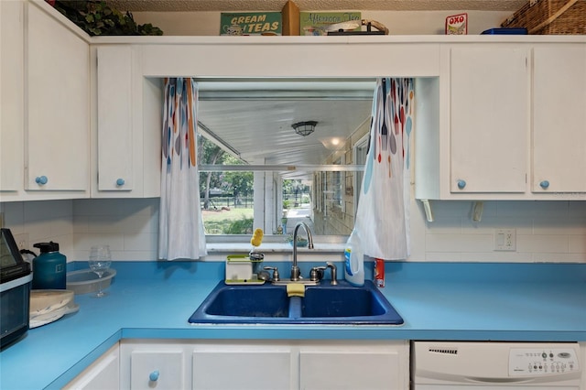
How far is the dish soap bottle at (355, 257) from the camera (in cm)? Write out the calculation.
Endpoints: (353, 229), (355, 285)
Real span ≈ 29.3 cm
Span in the image = sqrt((355 - 353)^2 + (285 - 229)^2) = 56 px
Focal length ≈ 330 px
Depth = focal length * real span / span in the image = 330 * 29.3 / 56 = 172.7 cm
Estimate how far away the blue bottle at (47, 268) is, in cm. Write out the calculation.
Endpoints: (49, 241), (49, 289)
Real span ≈ 21.5 cm
Span in the image = 289 - 241 = 48 px
Depth = focal length * real span / span in the image = 330 * 21.5 / 48 = 147.8 cm
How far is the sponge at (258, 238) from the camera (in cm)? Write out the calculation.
Endpoints: (259, 227), (255, 246)
Real span ≈ 10.9 cm
Span in the image = sqrt((259 - 255)^2 + (246 - 227)^2) = 19 px
Depth = focal length * real span / span in the image = 330 * 10.9 / 19 = 189.3 cm
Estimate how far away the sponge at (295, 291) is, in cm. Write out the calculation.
Endpoints: (286, 290), (305, 290)
Real span ≈ 9.5 cm
Span in the image = 305 - 286 = 19 px
Depth = focal length * real span / span in the image = 330 * 9.5 / 19 = 165.0 cm
